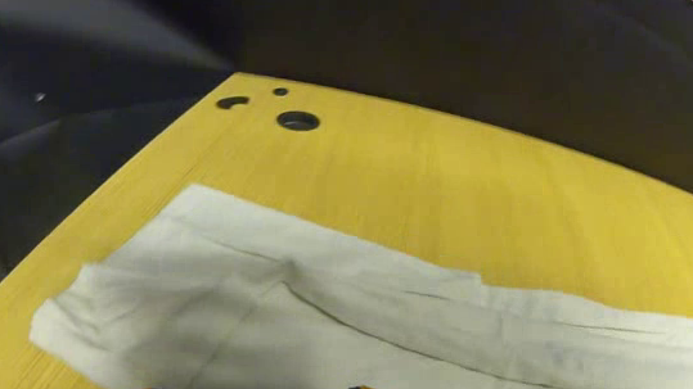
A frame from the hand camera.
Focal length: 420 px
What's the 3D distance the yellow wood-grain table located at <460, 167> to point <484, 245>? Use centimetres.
They're about 15.2 cm apart.
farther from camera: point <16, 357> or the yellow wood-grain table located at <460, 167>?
The yellow wood-grain table located at <460, 167> is the more distant one.
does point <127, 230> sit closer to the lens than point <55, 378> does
no
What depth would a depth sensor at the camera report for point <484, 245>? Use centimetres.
36.5 cm, roughly.
